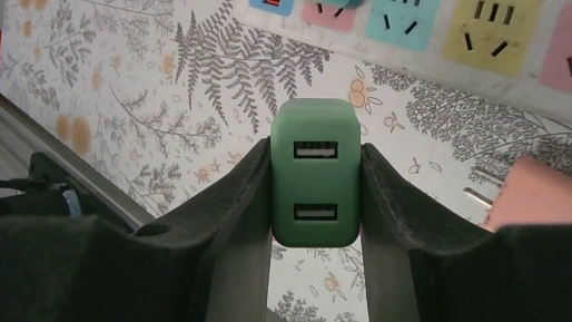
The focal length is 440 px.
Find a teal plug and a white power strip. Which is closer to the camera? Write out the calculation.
Teal plug: pixel (314, 132), depth ~ 12.1 cm
White power strip: pixel (544, 15), depth ~ 17.3 cm
Compare the depths: 12.1 < 17.3
Answer: teal plug
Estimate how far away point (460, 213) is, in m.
0.225
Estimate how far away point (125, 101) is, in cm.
40.3
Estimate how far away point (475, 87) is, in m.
0.190
